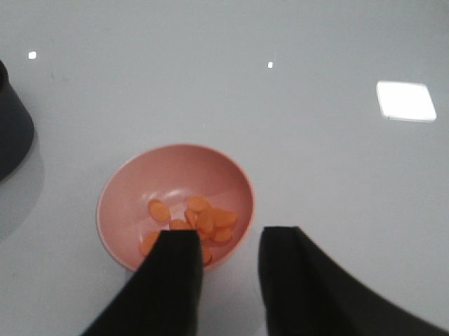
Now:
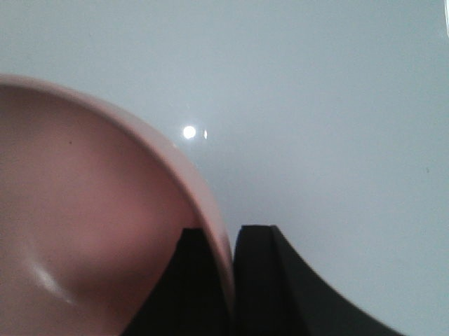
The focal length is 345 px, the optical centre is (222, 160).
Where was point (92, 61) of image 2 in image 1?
[109, 40]
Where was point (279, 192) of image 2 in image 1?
[276, 126]
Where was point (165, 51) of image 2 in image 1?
[172, 36]
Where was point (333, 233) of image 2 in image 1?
[322, 152]
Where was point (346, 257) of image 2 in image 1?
[334, 168]
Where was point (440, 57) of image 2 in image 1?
[389, 46]
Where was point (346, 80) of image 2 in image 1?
[320, 58]
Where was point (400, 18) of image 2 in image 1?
[356, 23]
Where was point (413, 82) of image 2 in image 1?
[371, 60]
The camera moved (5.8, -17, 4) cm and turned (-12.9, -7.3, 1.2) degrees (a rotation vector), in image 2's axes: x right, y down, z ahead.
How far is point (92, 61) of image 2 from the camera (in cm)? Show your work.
Match in image 1: (109, 40)
Lens distortion: small
With the camera's turn undone = (109, 40) rotated by (12.9, 7.3, -1.2) degrees = (143, -48)
Shift in y = -48 − 61 = -109 px
Pixels from centre = -48 − 160 = -208 px
Depth = (focal length × move down − pixels from centre × move ahead) / shift = (345 × (-17) − (-208) × 4) / (-109) = (-5865 − (-832)) / (-109) = -5033 / (-109) = 46.2 cm
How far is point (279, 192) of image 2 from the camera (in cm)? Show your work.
Match in image 1: (276, 126)
Lens distortion: small
With the camera's turn undone = (276, 126) rotated by (12.9, 7.3, -1.2) degrees = (325, 40)
Shift in y = 40 − 192 = -152 px
Pixels from centre = 40 − 160 = -120 px
Depth = (focal length × move down − pixels from centre × move ahead) / shift = (345 × (-17) − (-120) × 4) / (-152) = (-5865 − (-480)) / (-152) = -5385 / (-152) = 35.4 cm
